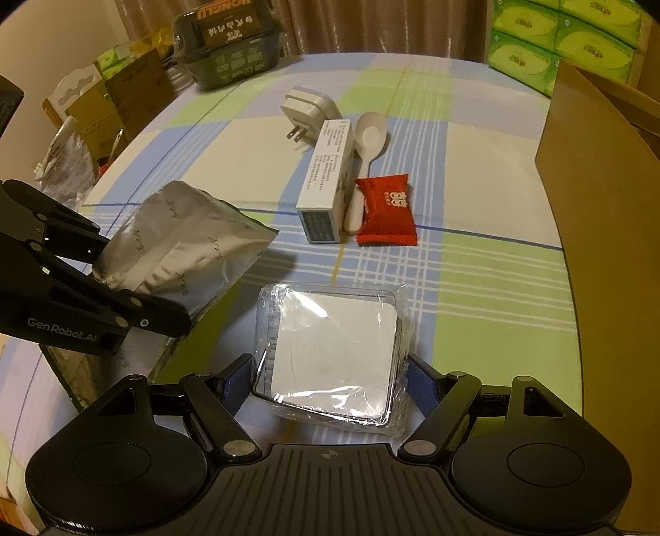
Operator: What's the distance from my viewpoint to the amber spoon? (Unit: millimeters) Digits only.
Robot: not in this picture
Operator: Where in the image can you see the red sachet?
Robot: (386, 208)
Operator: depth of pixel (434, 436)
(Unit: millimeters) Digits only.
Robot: 61
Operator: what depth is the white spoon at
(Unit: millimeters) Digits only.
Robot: 291
